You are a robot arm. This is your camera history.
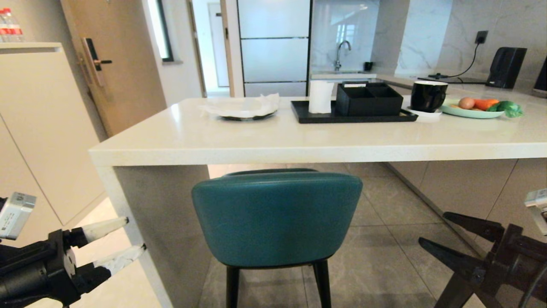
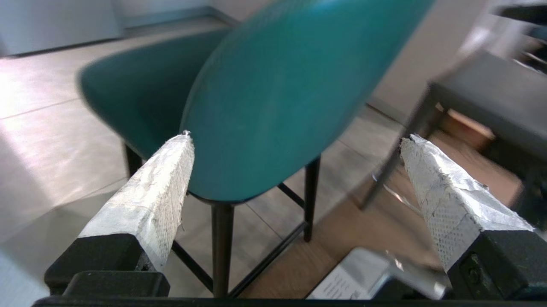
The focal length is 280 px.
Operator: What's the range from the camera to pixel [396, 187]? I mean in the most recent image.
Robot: About 1.25 metres
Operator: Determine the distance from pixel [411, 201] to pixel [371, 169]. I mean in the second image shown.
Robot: About 0.22 metres
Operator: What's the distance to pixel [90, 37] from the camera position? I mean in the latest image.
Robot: About 1.62 metres
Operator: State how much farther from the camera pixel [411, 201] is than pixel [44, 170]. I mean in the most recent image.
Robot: About 0.17 metres
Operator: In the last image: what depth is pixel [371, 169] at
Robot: About 1.32 metres
